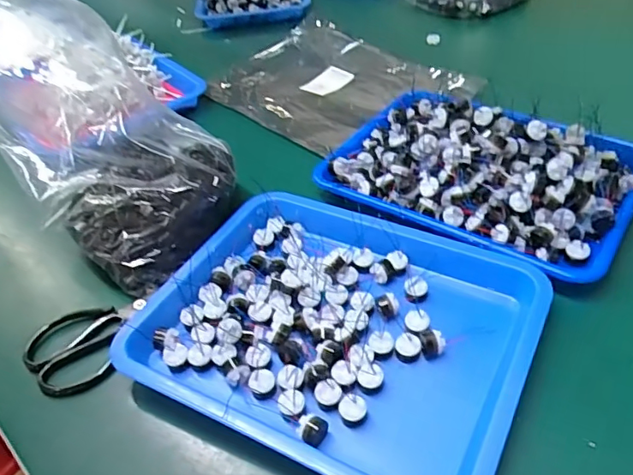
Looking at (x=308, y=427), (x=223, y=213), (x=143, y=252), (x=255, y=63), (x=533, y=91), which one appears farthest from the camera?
(x=533, y=91)

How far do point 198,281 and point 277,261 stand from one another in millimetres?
83

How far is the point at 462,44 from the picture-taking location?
3.433 feet

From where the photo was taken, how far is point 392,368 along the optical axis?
1.493 ft

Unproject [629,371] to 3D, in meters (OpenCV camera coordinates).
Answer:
(0.263, 0.113, 0.432)

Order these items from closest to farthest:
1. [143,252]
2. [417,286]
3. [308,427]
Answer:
1. [308,427]
2. [417,286]
3. [143,252]

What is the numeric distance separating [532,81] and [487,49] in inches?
4.44

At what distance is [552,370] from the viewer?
1.454 ft

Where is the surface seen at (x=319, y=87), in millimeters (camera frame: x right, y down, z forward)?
(6, -238, 858)

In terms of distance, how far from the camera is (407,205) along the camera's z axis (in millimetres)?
594

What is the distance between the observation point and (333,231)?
0.546 meters

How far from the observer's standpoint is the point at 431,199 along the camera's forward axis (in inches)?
22.50

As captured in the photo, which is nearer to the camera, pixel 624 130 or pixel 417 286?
pixel 417 286

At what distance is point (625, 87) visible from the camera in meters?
1.045

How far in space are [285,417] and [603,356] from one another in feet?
0.915

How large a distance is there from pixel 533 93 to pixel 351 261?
2.387 ft

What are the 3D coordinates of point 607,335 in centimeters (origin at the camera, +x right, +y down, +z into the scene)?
(26.2, 8.8, 46.5)

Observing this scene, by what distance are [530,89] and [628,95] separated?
19.4cm

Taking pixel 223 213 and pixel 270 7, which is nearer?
pixel 223 213

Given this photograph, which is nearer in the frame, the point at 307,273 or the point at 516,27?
the point at 307,273

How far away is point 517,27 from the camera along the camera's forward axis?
1.040 m

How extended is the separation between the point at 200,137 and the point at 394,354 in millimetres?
321

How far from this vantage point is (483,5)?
3.311ft
